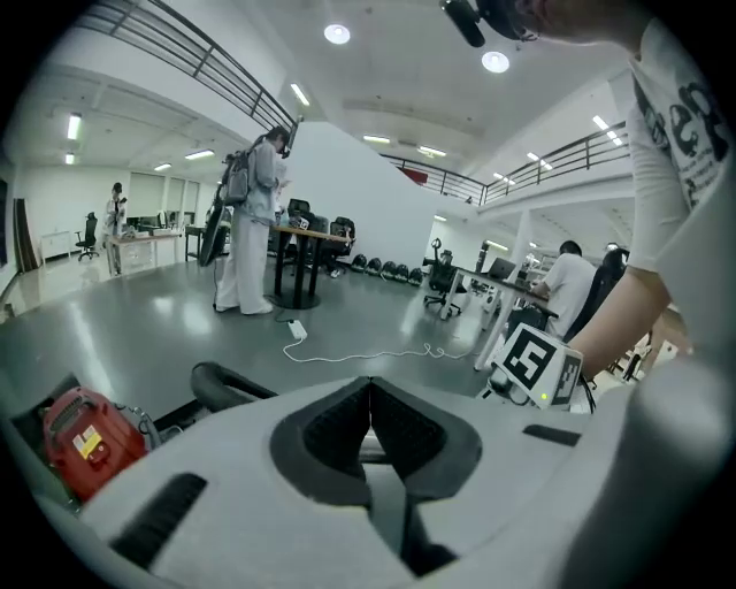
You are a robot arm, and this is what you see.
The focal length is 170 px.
What's the depth of the point at 372,329 in this frame?
1.62 m
Determine whether the point at 414,280 or the point at 312,336 is closer to the camera.
the point at 312,336
How far back from the lens is the point at 421,254?
4.20 m
I'd like to know the distance between the point at 368,138 and the point at 301,315.
9.48 m
Which is the far one, the point at 368,138 or the point at 301,315?
the point at 368,138
the depth at the point at 418,169?
5.16 m
how far the point at 421,254 from the point at 418,169
3.47 m
